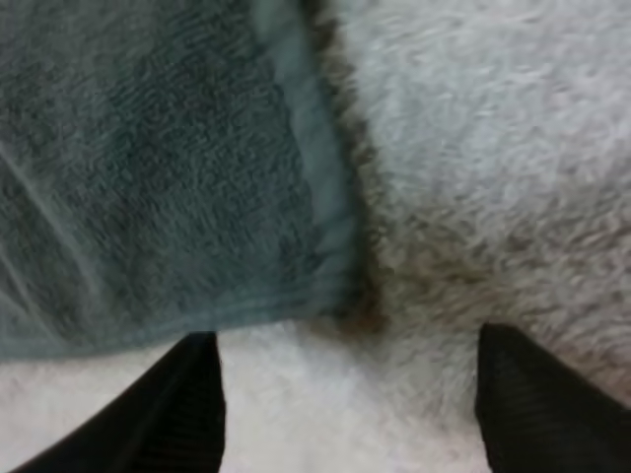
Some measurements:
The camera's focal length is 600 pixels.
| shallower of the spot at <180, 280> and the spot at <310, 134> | The spot at <310, 134> |
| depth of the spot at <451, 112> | 98 millimetres |
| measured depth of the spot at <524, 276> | 100 millimetres |
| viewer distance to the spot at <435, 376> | 117 millimetres |
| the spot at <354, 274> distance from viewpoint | 119 millimetres |
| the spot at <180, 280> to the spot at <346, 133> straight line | 60 millimetres |
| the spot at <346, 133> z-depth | 110 millimetres |
